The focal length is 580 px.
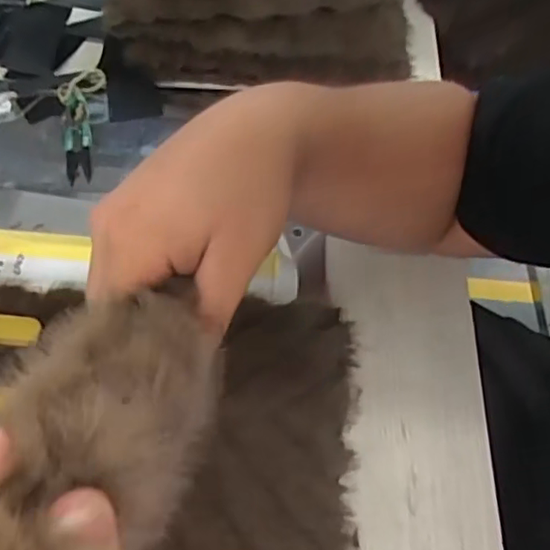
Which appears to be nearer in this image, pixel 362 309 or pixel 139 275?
pixel 139 275

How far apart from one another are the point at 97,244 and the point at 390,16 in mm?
426

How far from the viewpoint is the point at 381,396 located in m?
0.428

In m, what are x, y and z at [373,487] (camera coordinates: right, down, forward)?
(0.064, 0.143, 0.389)

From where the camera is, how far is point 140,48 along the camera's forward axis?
1.849 feet

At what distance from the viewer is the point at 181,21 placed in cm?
53.9

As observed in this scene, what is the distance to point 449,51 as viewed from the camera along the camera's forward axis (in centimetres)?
65.4

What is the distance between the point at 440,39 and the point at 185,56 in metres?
0.271

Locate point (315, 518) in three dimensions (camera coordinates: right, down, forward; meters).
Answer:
(0.023, 0.144, 0.337)

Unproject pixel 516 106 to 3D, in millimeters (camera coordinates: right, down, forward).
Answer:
(141, -98, 376)

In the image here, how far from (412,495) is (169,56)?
436 millimetres

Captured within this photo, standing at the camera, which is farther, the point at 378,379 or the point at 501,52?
the point at 501,52

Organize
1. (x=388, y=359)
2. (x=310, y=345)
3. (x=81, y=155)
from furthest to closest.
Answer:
(x=81, y=155) → (x=388, y=359) → (x=310, y=345)

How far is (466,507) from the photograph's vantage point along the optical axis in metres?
0.385

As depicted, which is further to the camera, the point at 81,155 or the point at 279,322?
the point at 81,155

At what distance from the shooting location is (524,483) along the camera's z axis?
39.3 cm

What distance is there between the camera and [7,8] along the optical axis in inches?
25.23

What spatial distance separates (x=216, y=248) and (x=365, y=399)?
8.84 inches

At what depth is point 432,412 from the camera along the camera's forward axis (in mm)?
420

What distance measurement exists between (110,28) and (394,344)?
0.402m

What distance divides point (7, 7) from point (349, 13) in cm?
38.0

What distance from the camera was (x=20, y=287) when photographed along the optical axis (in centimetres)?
41.8

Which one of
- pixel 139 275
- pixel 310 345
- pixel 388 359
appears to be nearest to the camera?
pixel 139 275
